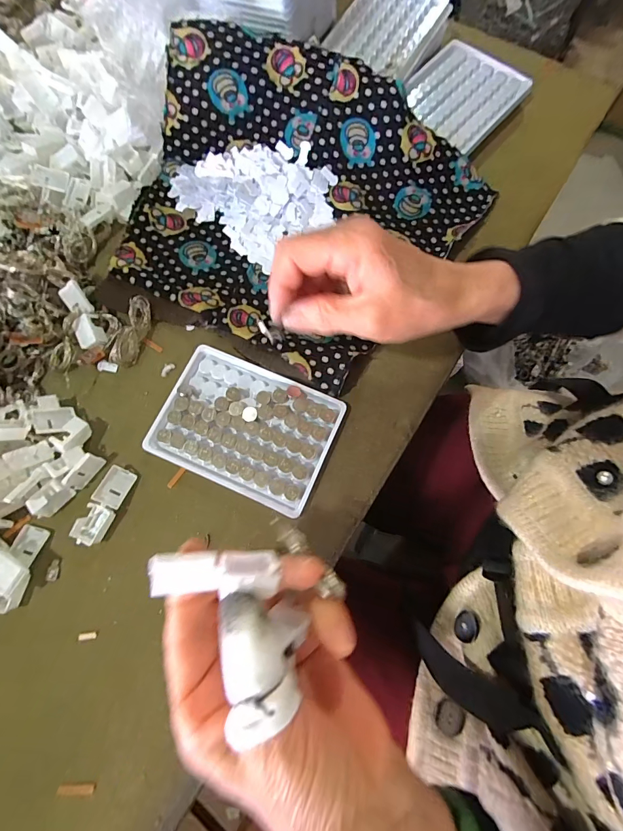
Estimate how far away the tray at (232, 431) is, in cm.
29.3
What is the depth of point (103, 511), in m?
0.273
